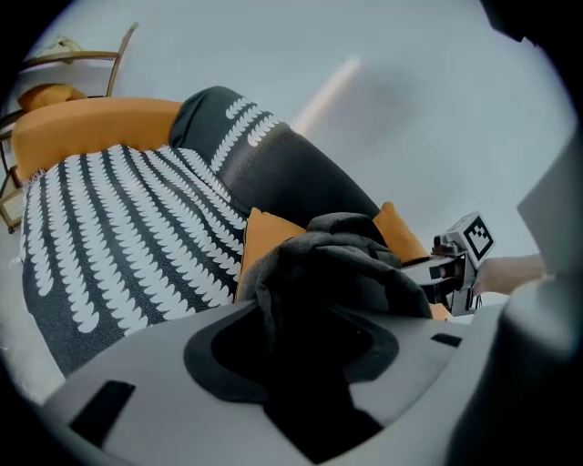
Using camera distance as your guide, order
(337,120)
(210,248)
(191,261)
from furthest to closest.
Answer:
(337,120) → (210,248) → (191,261)

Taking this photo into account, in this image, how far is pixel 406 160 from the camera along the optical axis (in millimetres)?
310

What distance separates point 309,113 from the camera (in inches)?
13.39

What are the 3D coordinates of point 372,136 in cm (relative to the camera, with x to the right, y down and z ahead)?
(23.0, -27.7, 31.6)

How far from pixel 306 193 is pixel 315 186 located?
3.2 cm

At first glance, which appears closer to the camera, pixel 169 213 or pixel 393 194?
pixel 169 213

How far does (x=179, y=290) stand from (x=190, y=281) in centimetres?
2.5

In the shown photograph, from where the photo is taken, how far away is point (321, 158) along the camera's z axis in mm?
359

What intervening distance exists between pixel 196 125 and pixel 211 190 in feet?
0.87

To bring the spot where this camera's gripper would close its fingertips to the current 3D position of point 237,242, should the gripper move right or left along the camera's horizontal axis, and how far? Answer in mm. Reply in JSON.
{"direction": "left", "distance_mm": 144}

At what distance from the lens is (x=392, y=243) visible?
0.27 meters

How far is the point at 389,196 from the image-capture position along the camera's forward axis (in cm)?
36.9

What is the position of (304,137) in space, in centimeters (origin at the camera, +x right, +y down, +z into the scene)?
(3.7, -28.1, 36.2)

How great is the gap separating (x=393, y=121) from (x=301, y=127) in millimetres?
275

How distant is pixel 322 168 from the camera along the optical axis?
359 millimetres

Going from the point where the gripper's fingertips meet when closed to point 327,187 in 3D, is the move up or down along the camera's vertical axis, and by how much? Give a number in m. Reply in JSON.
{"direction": "up", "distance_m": 0.179}

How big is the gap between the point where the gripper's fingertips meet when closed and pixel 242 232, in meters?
0.29

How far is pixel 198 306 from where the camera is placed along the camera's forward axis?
0.19m

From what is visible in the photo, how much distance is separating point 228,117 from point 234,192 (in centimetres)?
24.6

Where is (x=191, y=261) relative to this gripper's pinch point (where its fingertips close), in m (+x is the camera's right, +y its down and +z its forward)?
(-0.202, 0.004, 0.120)

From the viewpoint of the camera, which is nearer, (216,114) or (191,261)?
(191,261)

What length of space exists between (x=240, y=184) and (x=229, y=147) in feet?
0.40

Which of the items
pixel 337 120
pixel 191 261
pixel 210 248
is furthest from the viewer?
pixel 337 120

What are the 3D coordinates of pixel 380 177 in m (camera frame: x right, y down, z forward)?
(0.264, -0.166, 0.357)

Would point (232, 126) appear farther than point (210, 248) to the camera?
Yes

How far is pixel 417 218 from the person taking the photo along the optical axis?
362mm

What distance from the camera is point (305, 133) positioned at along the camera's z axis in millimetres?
370
